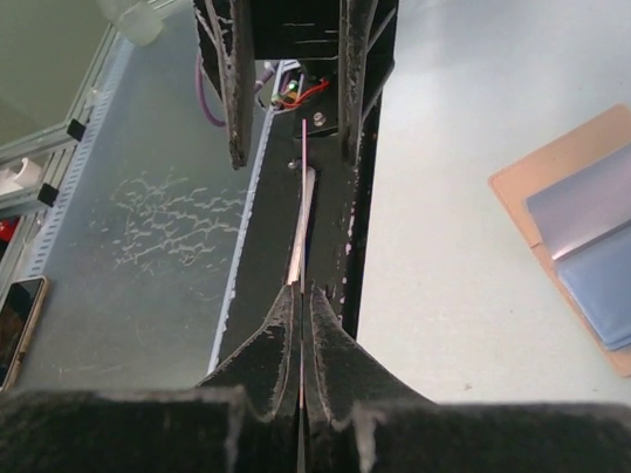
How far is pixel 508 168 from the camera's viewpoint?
36.8 cm

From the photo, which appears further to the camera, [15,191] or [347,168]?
[15,191]

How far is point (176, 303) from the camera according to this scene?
1.680 ft

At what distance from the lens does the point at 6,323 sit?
639mm

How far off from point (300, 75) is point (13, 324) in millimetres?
474

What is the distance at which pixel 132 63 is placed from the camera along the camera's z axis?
83.5 cm

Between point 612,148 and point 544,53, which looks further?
point 544,53

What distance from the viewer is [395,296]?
0.400 m

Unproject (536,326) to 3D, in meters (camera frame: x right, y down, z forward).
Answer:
(0.148, 0.060, 0.338)

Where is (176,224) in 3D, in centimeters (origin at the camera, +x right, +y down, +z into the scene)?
(-15.9, -1.4, 57.3)

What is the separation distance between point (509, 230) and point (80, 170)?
24.77 inches

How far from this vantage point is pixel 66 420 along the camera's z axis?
32mm

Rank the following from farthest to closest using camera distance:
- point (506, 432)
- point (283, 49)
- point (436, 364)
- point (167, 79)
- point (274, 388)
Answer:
point (167, 79)
point (436, 364)
point (283, 49)
point (274, 388)
point (506, 432)

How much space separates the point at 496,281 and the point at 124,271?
0.413 metres

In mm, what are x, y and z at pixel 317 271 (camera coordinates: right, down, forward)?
(2, 31, 448)

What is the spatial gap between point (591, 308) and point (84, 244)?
22.78 inches

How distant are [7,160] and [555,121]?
0.868 meters

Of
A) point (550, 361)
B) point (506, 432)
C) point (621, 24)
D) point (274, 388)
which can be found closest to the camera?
point (506, 432)

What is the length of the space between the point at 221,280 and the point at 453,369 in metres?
0.243

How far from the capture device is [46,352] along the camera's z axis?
58.1 centimetres

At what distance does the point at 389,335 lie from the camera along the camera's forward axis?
387mm

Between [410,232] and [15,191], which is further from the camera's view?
[15,191]

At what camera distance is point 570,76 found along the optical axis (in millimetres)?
416
